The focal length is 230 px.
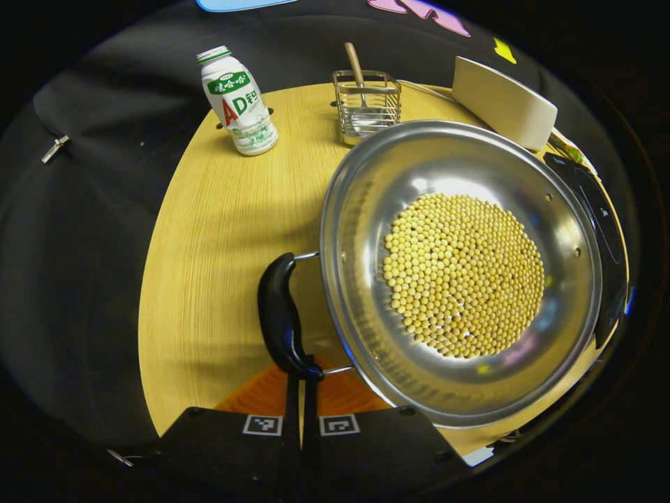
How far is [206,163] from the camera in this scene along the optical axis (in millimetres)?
285

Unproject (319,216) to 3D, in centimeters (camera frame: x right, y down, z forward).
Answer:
(-1.5, -4.1, 22.8)

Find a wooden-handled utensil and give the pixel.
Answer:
(366, 105)

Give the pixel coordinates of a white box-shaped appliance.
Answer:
(504, 101)

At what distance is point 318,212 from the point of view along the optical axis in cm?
23.0

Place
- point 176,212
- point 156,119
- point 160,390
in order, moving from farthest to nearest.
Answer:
point 156,119
point 176,212
point 160,390

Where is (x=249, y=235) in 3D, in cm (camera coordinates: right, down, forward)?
(-8.9, -2.0, 22.0)

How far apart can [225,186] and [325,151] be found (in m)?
0.14

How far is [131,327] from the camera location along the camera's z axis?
1.240 feet

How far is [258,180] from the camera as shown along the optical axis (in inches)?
10.08

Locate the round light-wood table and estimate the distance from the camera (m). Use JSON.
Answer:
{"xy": [217, 230], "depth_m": 0.224}

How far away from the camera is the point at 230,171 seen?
0.881ft

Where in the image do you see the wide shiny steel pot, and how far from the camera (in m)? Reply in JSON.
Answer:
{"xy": [458, 269], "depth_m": 0.178}

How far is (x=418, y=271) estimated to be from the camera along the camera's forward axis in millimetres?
179

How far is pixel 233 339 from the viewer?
17.0 centimetres

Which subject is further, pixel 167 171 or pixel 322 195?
pixel 167 171

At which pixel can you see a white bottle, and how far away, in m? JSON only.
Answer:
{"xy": [237, 101], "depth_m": 0.190}

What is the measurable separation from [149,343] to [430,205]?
34.1cm

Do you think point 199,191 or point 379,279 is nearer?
point 379,279

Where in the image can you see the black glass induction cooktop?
(602, 230)

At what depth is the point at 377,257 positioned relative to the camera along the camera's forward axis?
0.18 meters

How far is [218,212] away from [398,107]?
0.889 ft

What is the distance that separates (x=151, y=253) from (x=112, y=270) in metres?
0.41
